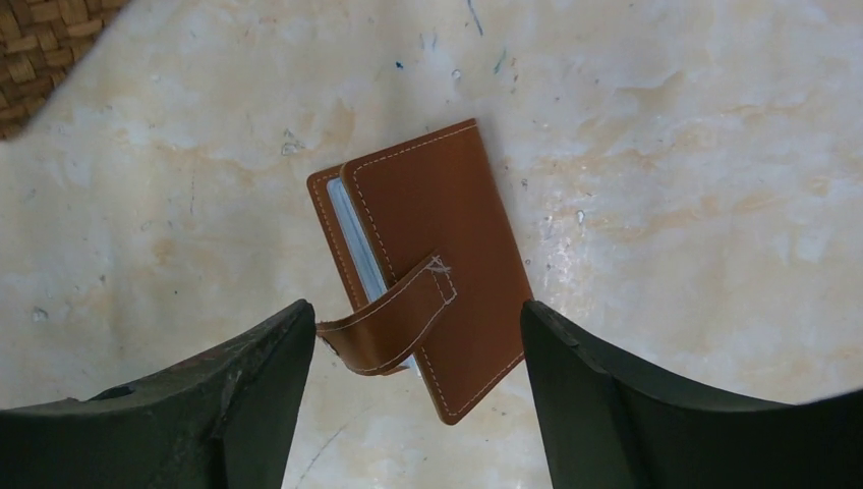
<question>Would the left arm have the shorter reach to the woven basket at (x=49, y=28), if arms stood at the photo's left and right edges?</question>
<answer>yes</answer>
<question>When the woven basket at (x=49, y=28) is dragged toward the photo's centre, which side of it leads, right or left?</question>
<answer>right</answer>
